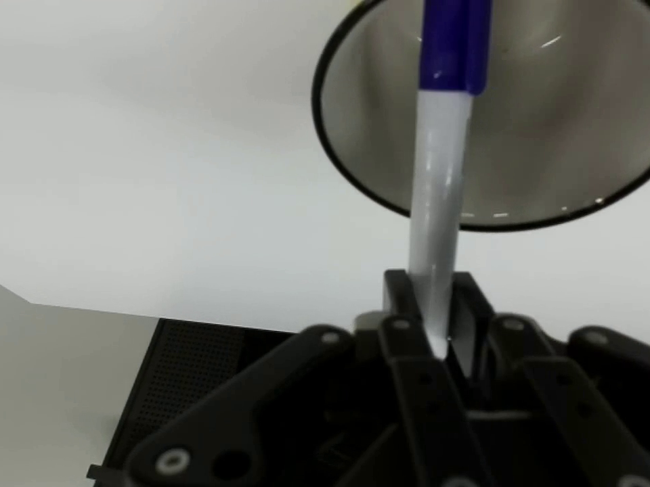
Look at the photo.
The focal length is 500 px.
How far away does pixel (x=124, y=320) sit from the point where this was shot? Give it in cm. ~94.3 cm.
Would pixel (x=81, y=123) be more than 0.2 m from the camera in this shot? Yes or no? Yes.
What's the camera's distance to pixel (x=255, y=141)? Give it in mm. ~295 mm.
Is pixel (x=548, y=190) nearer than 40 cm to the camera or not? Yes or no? Yes.
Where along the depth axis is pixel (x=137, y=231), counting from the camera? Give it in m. ~0.428 m.
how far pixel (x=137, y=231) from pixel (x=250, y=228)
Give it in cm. ~11.0 cm.
